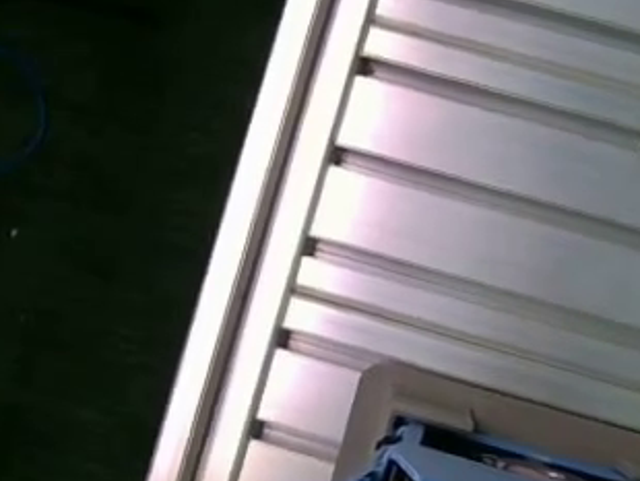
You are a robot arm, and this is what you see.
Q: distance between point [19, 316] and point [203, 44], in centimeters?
About 47.7 centimeters, straight-line.
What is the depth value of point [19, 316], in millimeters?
It's roughly 1235 millimeters from the lens.
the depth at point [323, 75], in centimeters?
The camera is 35.3 centimeters from point [323, 75].
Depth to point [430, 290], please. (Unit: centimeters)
Somewhere near 33.8 centimeters.
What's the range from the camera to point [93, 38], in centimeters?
Approximately 126.4 centimeters.
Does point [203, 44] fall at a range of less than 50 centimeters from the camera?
nope
